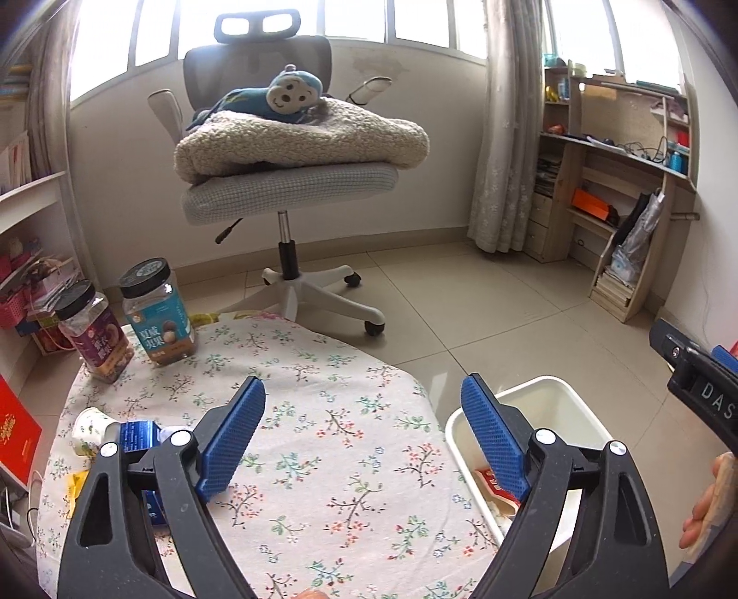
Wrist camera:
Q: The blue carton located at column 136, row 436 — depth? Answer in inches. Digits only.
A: 9.4
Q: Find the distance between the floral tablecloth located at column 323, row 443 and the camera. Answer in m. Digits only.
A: 0.303
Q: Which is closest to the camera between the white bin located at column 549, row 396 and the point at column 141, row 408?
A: point at column 141, row 408
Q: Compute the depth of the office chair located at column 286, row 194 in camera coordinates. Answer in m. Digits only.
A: 0.465
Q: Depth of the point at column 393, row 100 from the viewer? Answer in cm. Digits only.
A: 107.2
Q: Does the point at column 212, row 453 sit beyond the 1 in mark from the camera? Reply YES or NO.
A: YES.
